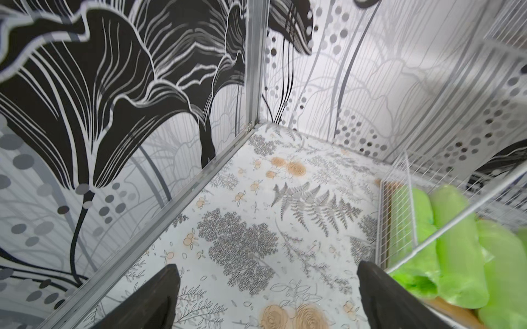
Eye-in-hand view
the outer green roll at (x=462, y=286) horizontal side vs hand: right
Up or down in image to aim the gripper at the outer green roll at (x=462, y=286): down
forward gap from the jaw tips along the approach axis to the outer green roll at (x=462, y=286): 2.4 inches
